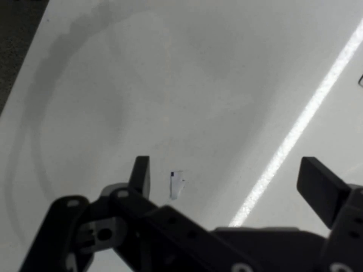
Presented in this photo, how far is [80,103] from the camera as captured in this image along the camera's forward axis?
18.6cm

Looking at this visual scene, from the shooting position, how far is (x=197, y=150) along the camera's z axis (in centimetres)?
19.8

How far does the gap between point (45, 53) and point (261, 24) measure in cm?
14.2

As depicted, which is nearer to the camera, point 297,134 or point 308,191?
point 308,191

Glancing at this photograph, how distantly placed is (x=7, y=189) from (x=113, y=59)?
12.0 centimetres

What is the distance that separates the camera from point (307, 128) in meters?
0.20

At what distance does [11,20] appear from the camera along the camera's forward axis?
0.98 meters

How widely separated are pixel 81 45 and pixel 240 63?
10.5 centimetres

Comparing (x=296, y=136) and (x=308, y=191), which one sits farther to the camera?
(x=296, y=136)

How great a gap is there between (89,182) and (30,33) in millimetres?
1022

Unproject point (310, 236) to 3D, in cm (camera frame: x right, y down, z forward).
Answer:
(4.3, 3.4, 9.5)

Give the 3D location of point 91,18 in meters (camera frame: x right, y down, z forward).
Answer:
(-0.057, -0.075, 0.175)

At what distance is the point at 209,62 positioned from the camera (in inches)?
7.31

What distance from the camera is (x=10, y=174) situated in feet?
0.63

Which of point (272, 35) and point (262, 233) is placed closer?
point (262, 233)

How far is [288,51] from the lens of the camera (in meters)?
0.19

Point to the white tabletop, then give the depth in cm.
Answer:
[173, 76], 18.6 cm

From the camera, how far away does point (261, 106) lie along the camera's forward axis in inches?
7.66
